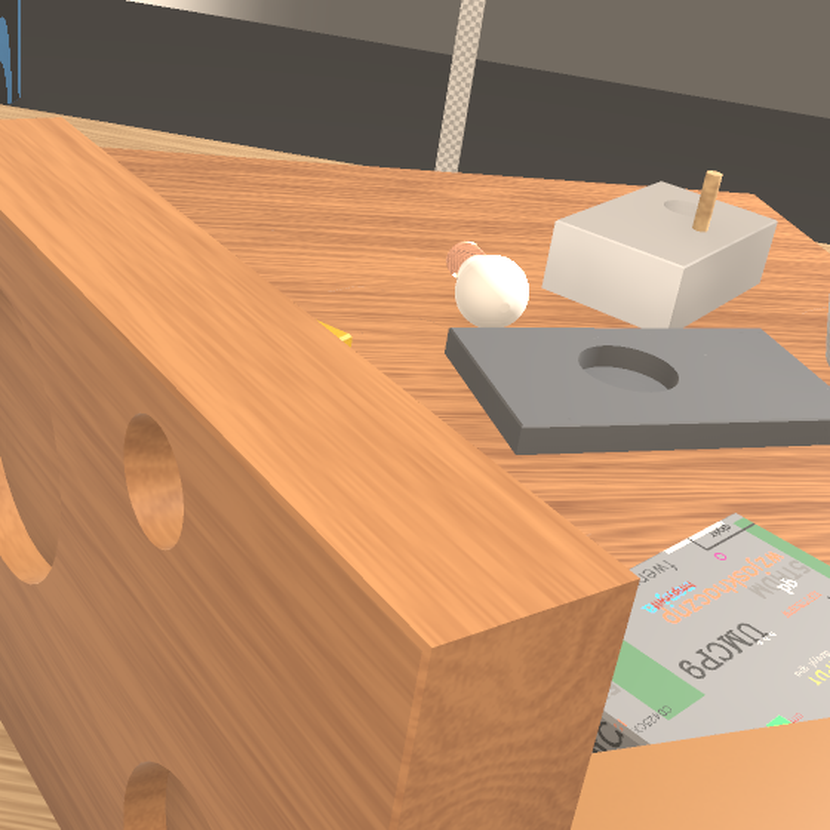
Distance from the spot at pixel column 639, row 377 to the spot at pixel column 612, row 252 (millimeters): 51 mm
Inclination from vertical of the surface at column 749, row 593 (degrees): 90 deg
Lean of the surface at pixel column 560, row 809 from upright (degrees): 0 deg
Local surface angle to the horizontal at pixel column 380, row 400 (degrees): 0 deg
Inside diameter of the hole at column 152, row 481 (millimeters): 15 mm
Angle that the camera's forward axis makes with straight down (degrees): 62 deg
